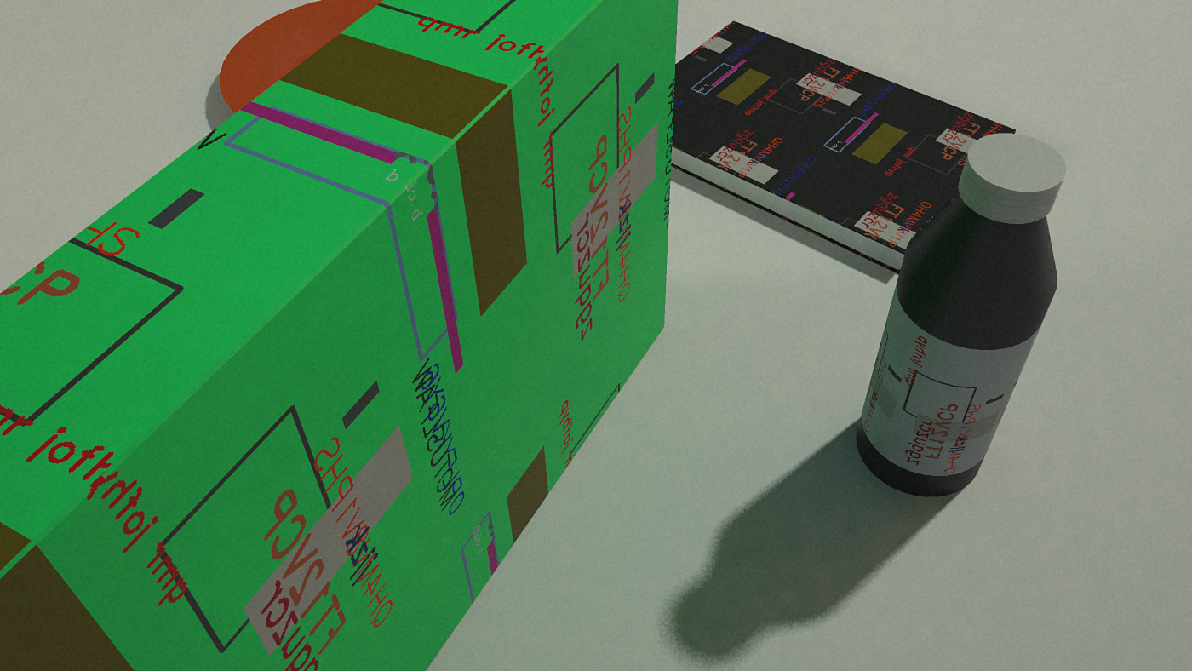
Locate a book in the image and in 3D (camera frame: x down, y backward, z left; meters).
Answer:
(819, 140), at (-0.105, -0.563, -0.120)

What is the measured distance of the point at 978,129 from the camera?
56.8 centimetres

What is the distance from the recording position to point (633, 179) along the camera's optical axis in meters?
0.39

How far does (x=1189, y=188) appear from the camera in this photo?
1.813 ft

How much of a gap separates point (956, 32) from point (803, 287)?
10.17 inches

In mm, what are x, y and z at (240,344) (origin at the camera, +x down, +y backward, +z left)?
(2, -222, 76)

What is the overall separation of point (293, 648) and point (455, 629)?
0.11 meters

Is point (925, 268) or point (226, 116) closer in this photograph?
point (925, 268)

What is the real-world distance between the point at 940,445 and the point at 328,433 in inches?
9.52

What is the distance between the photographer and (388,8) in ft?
1.03

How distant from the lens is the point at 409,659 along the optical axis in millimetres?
362

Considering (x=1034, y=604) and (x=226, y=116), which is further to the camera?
(x=226, y=116)

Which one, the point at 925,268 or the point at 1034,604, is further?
the point at 1034,604

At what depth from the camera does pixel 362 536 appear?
30.0 centimetres

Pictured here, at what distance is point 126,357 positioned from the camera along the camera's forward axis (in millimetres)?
220

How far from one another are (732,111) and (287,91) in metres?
0.34

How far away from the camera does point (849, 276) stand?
1.682 ft

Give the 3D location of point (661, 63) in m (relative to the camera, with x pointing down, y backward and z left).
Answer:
(-0.097, -0.374, -0.023)
